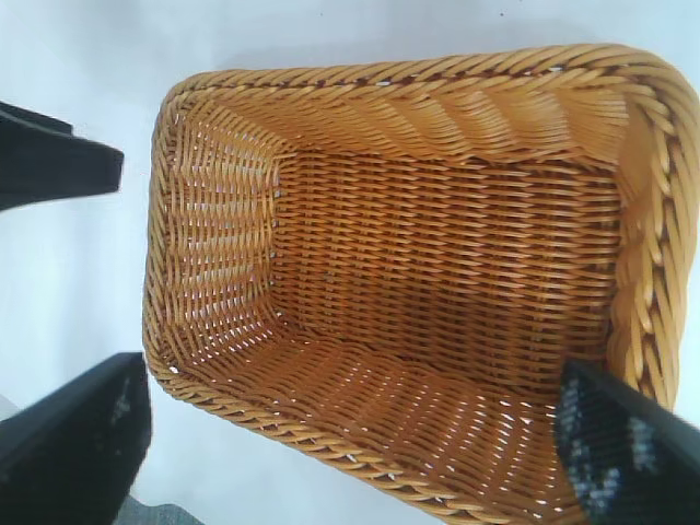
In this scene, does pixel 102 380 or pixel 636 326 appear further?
pixel 636 326

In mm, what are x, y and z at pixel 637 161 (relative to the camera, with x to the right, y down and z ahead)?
(105, -34, 206)

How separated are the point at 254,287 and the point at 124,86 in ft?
0.763

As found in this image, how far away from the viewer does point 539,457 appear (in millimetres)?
249

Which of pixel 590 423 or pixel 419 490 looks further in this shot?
pixel 419 490

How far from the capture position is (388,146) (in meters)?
0.303

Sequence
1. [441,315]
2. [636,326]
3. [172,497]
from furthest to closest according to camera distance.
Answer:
[172,497], [441,315], [636,326]

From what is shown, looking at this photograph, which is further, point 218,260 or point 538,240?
point 218,260

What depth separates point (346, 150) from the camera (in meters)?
0.334

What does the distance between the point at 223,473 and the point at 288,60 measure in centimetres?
31.4

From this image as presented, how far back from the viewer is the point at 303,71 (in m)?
0.262

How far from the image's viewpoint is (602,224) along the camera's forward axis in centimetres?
25.8

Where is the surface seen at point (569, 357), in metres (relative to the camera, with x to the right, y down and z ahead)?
(0.104, 0.050, 0.268)

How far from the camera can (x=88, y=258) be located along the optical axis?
52.0 centimetres

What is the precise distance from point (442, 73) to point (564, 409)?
0.147 meters

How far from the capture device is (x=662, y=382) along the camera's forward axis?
0.583ft

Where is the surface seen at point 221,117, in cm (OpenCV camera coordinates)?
(-7.7, -7.9, 31.9)

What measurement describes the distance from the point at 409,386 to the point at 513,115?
15.3 cm

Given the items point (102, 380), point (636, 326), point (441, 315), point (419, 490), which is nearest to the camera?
point (102, 380)

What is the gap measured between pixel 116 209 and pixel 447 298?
32.9 cm

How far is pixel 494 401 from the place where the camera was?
28.4 cm

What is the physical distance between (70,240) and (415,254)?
37.9cm

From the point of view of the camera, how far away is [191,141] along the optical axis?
0.326m
